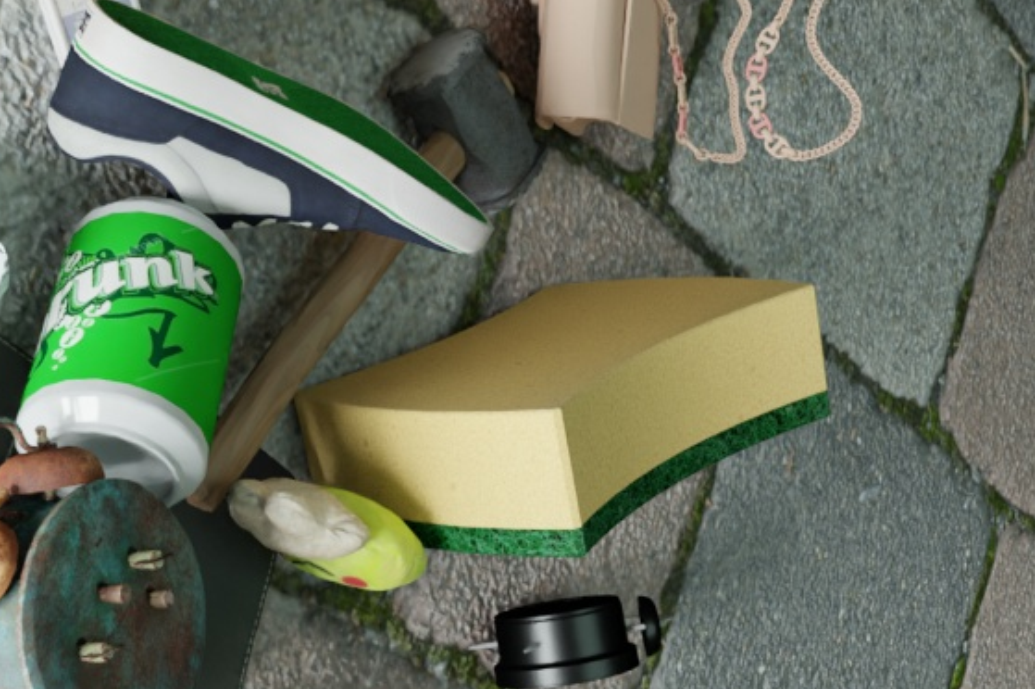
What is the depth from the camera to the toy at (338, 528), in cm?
85.0
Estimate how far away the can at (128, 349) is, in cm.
79.4
